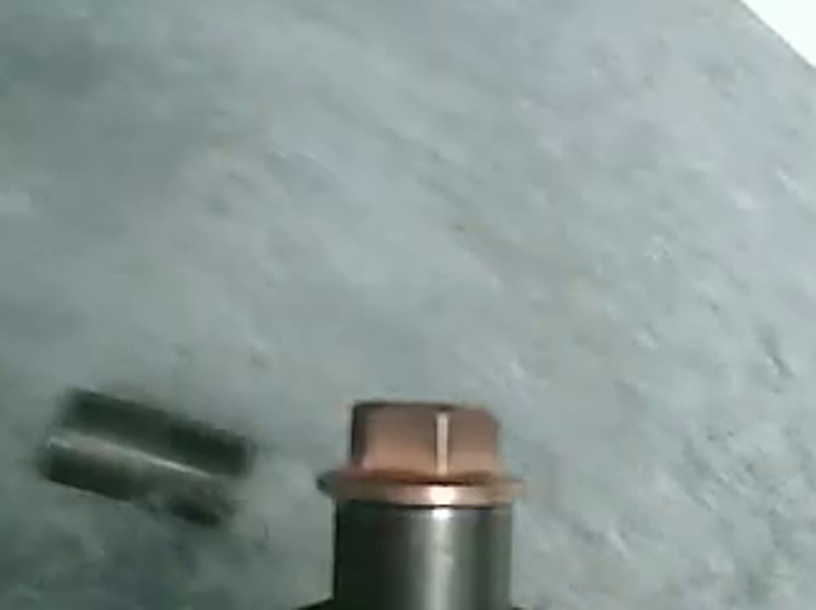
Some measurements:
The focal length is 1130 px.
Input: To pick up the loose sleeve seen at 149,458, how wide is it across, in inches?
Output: 0.7 in
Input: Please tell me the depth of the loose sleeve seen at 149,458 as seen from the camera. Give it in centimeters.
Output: 19.9 cm
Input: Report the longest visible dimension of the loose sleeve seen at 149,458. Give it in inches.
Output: 1.3 in
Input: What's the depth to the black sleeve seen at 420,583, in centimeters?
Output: 11.4 cm
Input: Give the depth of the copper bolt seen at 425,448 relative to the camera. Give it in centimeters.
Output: 11.8 cm
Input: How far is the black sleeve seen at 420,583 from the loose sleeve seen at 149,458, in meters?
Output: 0.101 m
